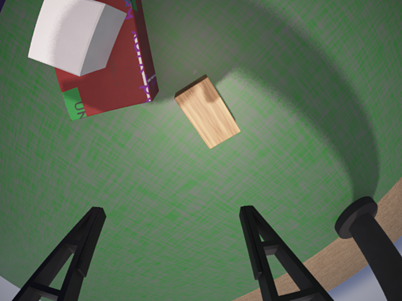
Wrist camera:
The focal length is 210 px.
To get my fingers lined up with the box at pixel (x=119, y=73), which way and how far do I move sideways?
1.5 inches to the left
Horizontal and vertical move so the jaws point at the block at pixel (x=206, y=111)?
0.9 inches to the right; 0.5 inches up
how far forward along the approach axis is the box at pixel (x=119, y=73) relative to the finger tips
3.2 inches
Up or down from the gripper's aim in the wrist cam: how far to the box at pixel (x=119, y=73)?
2.0 inches up
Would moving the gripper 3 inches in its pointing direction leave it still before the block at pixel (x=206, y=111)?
yep
